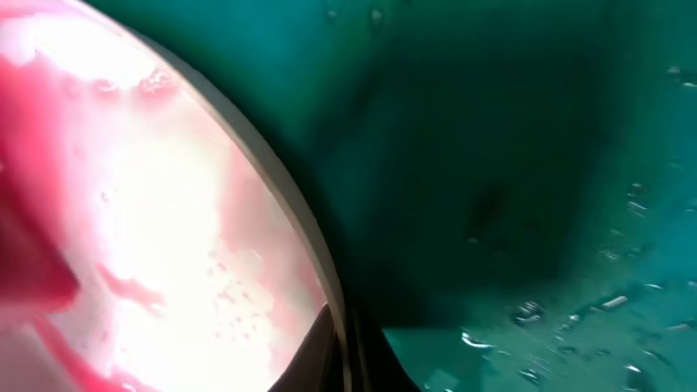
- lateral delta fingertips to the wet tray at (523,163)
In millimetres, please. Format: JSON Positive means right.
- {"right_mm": 36}
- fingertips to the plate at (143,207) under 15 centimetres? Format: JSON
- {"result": true}
